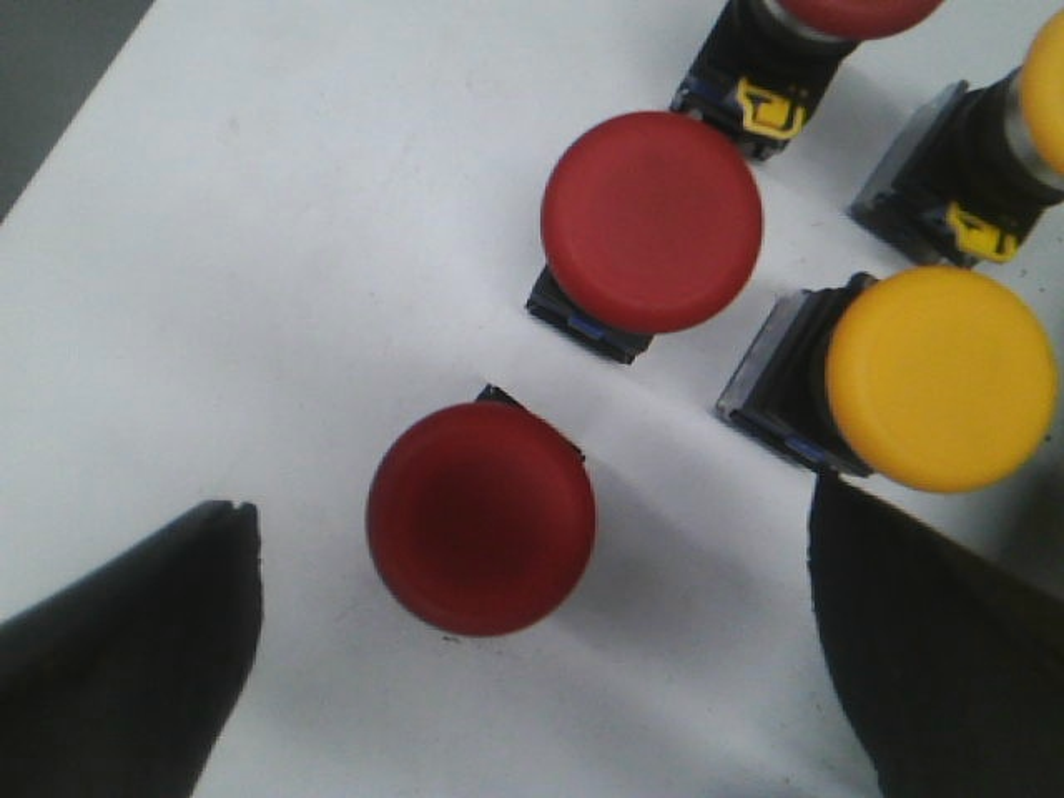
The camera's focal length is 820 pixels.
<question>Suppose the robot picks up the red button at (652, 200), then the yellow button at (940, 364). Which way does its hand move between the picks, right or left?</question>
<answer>Right</answer>
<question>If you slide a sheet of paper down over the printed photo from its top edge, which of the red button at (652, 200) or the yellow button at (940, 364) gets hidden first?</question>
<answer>The red button</answer>
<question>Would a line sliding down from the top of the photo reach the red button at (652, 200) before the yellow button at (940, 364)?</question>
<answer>Yes</answer>
